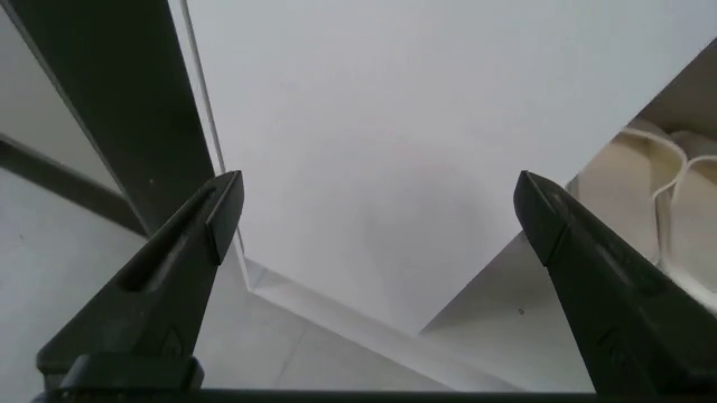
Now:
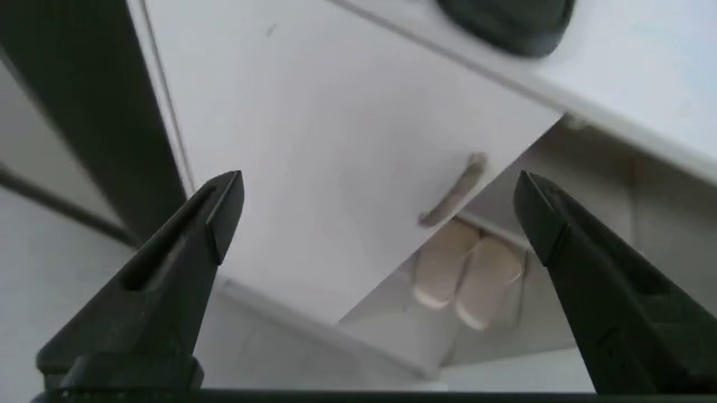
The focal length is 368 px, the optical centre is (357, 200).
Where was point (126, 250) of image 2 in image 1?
[139, 243]
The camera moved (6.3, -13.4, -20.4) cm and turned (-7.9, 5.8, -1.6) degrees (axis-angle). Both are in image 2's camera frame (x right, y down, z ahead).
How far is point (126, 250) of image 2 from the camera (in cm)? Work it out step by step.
Match in image 1: (139, 243)
Lens distortion: small
Without the rotation = (139, 243) rotated by (7.9, -5.8, 1.6) degrees = (86, 186)
Shift in y = 186 - 250 = -64 px
Pixels from centre = 186 - 200 = -14 px
Depth = (focal length · move down - pixels from centre · move ahead) / shift = (368 · (-13.4) - (-14) · (-20.4)) / (-64) = (-4931.2 - 285.6) / (-64) = -5216.8 / (-64) = 81.5 cm
